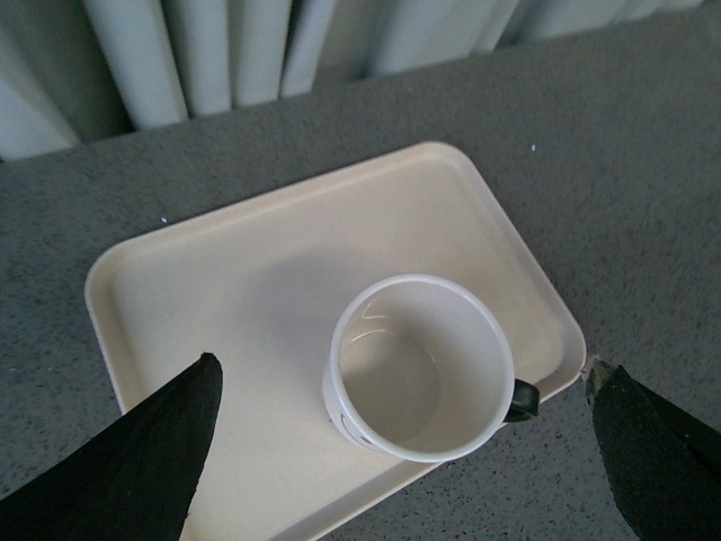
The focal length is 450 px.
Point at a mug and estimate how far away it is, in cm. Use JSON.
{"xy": [421, 386], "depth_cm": 30.2}
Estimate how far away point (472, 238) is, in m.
0.365
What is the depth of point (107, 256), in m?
0.296
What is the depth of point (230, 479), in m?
0.265
